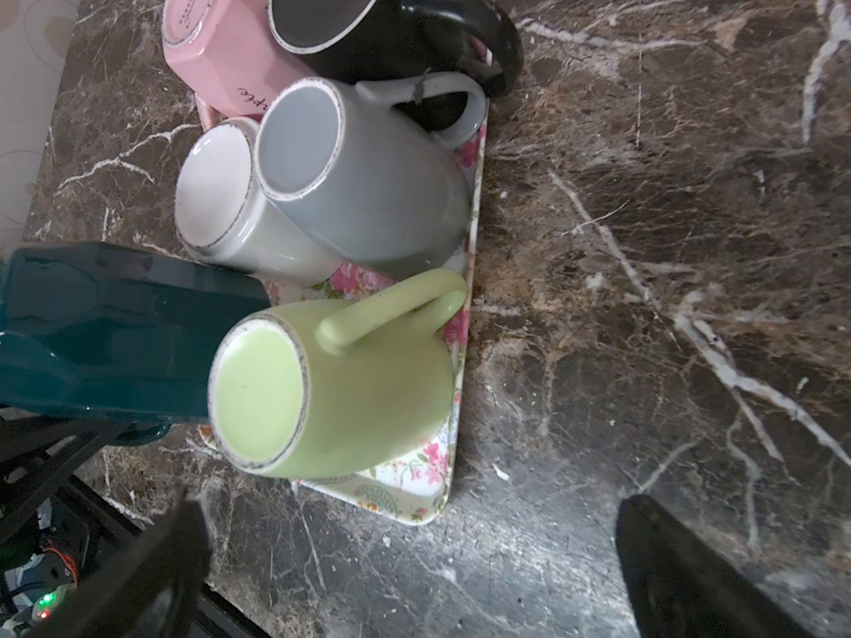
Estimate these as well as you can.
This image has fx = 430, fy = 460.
From the camera's view, the black mug seen at (x=367, y=14) is located, with respect to the hand, on the left.
the depth move for the floral tray seen at (x=400, y=489) to reach the green mug seen at (x=329, y=375), relative to the camera, is closer
The correct sideways move for the gripper to line up with the grey mug seen at (x=362, y=177) is to the left.
In image terms, the vertical direction the floral tray seen at (x=400, y=489) must move to reach the black mug seen at (x=367, y=14) is up.
